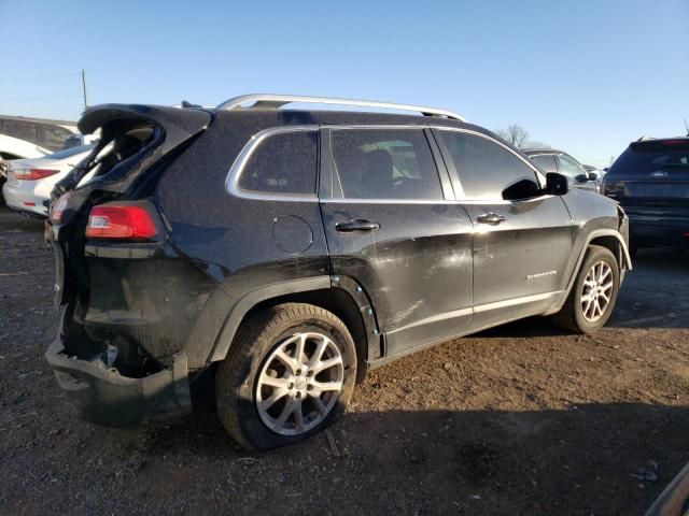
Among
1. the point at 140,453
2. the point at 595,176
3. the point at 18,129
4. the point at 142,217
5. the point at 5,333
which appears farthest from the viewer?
the point at 18,129

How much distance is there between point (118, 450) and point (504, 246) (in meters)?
2.72

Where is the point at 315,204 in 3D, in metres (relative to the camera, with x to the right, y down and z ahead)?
(-0.15, -0.29, 2.71)

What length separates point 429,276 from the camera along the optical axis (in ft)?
10.2

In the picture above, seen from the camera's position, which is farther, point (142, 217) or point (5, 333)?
point (5, 333)

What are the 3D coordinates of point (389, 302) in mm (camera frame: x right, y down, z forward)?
(263, 263, 2941)

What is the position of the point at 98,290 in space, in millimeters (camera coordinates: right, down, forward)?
(-1170, 156, 2379)

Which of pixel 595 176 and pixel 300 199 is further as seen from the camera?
pixel 595 176

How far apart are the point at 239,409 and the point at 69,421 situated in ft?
4.08

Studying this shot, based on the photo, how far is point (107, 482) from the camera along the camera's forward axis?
2.47 meters

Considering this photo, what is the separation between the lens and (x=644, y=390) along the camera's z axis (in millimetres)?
3379

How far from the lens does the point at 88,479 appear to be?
8.16 ft

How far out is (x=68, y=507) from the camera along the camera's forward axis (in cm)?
229

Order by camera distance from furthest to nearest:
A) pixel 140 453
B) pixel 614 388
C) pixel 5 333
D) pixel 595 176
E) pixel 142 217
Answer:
pixel 595 176
pixel 5 333
pixel 614 388
pixel 140 453
pixel 142 217

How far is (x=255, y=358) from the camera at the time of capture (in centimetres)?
253

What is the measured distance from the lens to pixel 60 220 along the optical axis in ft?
8.30

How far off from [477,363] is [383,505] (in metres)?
1.73

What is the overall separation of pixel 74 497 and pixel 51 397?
3.76 feet

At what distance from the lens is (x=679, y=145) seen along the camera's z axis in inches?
260

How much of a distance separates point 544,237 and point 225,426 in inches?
104

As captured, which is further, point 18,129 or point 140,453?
point 18,129

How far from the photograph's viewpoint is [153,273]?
229 centimetres

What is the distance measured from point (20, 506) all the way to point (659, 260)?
8.45m
